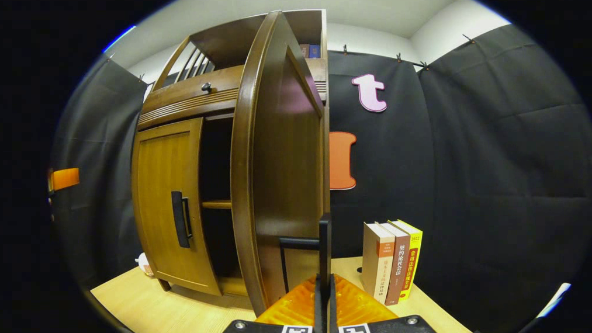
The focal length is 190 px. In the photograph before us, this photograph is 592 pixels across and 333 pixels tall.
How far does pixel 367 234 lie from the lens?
554mm

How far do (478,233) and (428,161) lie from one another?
1.789 feet

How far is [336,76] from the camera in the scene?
101.4cm

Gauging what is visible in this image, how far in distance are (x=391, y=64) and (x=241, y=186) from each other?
1.40 meters

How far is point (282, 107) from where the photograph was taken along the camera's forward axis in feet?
0.59

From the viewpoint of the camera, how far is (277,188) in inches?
6.78

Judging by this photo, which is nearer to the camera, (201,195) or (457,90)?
(201,195)

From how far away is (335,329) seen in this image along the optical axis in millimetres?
51

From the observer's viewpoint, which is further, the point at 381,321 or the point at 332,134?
the point at 332,134

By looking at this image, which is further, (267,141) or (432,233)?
(432,233)

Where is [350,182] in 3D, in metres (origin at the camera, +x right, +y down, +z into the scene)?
(0.285, 0.093, 0.936)

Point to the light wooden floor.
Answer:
(169,318)

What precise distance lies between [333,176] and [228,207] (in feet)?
2.15

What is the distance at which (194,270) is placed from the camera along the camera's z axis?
39.8cm

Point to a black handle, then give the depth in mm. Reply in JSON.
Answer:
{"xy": [324, 242], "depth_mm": 115}

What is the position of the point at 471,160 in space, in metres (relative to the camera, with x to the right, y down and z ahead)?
(0.858, -0.072, 0.621)

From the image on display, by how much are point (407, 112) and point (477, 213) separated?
76.0cm

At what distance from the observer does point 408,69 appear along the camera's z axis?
993 millimetres

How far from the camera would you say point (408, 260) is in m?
0.39
